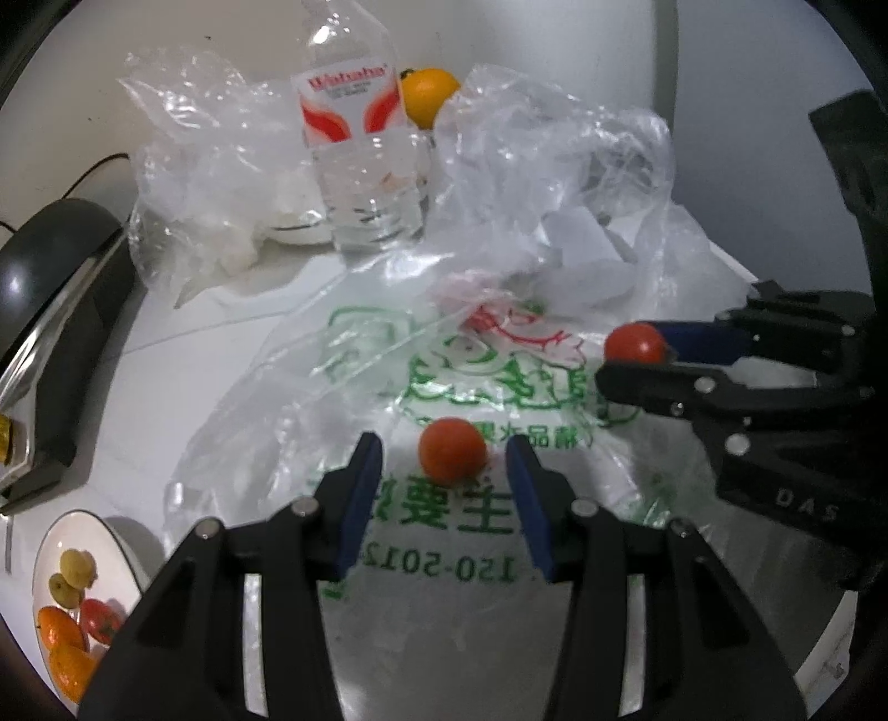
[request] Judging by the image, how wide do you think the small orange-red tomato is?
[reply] About 2.9 centimeters across.
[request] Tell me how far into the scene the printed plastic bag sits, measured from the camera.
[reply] The printed plastic bag sits about 12.6 centimeters away.
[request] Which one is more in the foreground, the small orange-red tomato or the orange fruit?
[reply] The small orange-red tomato is closer to the camera.
